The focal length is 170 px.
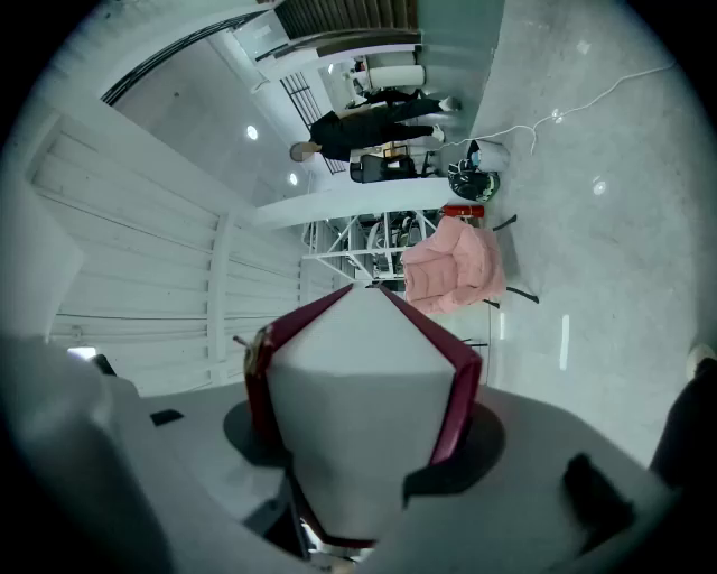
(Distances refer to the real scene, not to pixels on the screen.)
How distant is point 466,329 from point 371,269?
1.992m

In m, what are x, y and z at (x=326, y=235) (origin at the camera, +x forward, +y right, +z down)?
(2.293, -0.484, -0.712)

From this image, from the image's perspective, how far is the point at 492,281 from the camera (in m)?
0.908

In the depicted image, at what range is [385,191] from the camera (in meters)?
1.590

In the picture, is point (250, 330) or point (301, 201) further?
point (250, 330)

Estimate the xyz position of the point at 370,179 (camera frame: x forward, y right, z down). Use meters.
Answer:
(2.079, 0.125, -1.453)

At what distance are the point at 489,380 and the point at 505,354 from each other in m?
0.425

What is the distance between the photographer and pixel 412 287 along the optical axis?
1552mm

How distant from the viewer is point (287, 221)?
76.74 inches

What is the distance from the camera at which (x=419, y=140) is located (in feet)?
11.546

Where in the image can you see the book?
(359, 380)

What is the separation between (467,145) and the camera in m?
1.081

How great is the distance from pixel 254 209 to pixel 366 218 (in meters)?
3.462

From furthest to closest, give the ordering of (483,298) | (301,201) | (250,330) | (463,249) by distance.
(250,330) > (301,201) > (463,249) > (483,298)

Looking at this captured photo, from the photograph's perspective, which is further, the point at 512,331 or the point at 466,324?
the point at 466,324

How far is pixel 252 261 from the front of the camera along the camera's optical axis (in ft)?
7.258

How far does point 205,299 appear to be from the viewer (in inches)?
58.00

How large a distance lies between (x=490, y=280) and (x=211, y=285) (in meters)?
2.547
